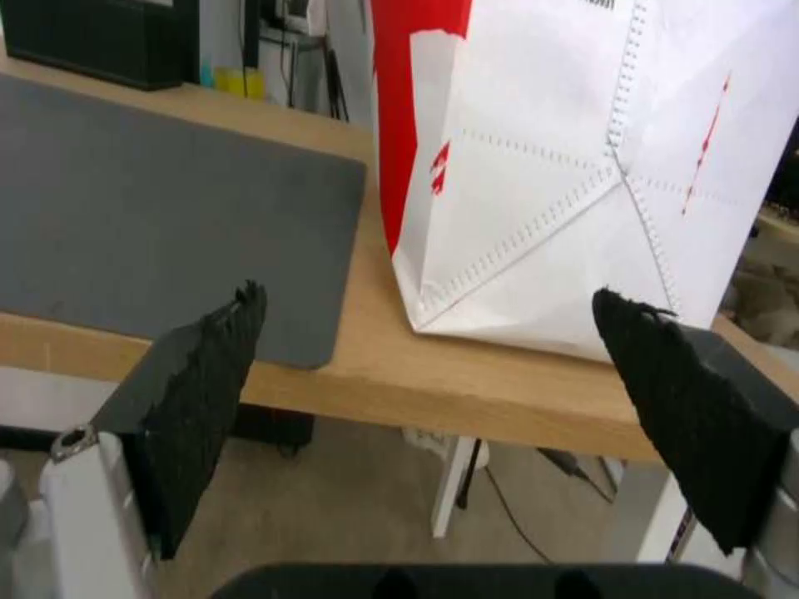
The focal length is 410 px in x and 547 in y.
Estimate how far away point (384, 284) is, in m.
0.292
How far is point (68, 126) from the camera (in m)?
0.409
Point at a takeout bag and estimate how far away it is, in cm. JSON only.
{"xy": [541, 157], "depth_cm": 21.9}
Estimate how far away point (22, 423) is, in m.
1.033
